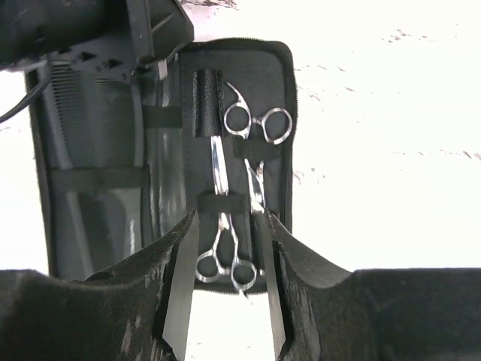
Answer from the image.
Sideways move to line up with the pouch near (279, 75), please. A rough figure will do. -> Right 4 centimetres
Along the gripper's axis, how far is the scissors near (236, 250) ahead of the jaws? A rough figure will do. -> About 4 centimetres
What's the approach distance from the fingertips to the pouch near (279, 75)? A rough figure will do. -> About 14 centimetres
